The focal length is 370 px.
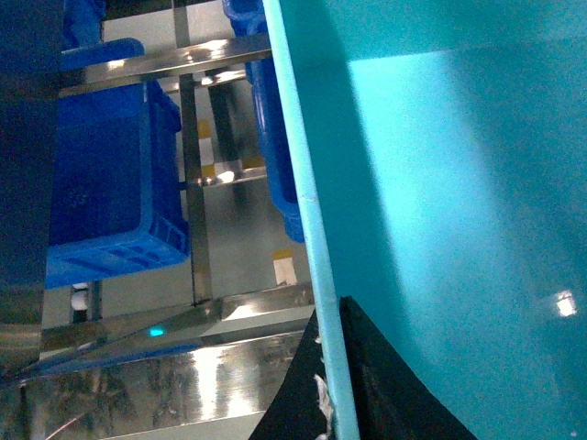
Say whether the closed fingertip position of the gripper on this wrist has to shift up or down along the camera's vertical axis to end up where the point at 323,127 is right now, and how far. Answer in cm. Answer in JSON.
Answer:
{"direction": "up", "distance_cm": 7.1}

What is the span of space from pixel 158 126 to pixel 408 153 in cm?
45.8

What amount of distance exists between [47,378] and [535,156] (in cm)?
27.2

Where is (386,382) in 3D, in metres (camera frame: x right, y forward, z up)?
(0.016, 0.069, -0.029)

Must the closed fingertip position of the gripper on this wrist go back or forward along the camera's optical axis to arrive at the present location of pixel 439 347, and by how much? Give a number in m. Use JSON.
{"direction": "forward", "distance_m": 0.057}

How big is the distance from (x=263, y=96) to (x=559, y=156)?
0.372 meters

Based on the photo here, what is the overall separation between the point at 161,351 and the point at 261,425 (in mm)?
149

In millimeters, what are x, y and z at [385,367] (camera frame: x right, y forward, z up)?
(17, 72, -27)

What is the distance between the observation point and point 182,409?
184 millimetres

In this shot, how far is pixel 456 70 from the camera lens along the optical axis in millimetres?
196

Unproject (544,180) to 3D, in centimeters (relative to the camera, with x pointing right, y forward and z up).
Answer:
(12.1, 18.3, 2.3)

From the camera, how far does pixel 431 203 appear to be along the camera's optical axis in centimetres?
17.7

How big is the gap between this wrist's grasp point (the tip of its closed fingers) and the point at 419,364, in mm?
77

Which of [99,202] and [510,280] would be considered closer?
[510,280]

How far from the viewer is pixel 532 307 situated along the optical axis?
16.6 cm

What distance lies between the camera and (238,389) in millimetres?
184

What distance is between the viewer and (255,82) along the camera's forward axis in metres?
0.501

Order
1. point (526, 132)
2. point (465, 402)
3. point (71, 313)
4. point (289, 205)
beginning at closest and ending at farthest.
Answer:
1. point (465, 402)
2. point (526, 132)
3. point (289, 205)
4. point (71, 313)

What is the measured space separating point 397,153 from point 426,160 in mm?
15

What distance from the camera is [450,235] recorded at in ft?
0.567

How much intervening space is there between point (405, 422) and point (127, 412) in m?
0.173

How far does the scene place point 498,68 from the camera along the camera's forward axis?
19.7 centimetres

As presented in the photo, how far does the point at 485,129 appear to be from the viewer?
18.8cm

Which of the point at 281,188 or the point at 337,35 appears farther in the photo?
the point at 281,188

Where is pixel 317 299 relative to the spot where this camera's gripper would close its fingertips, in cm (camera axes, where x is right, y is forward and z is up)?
(-0.5, -2.4, 0.8)

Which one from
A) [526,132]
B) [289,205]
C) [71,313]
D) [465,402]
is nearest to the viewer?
[465,402]

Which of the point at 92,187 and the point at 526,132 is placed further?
the point at 92,187
